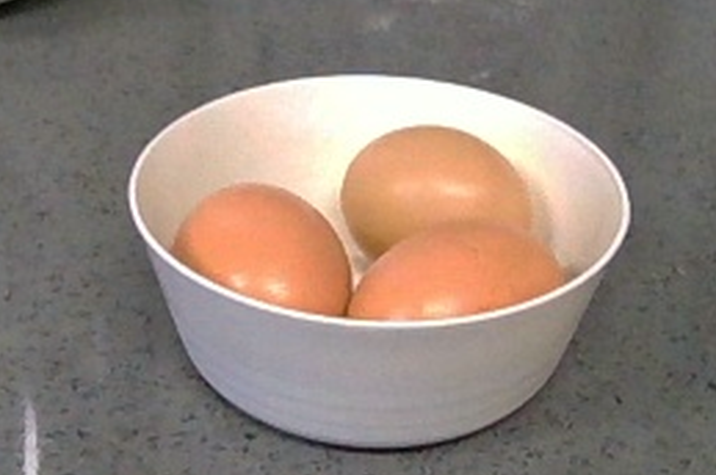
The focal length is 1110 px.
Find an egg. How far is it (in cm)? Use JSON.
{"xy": [252, 238], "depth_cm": 25.6}
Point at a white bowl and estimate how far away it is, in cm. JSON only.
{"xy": [333, 379], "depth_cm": 23.3}
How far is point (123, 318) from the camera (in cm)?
29.8
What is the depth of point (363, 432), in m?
0.246
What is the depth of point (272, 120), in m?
0.310
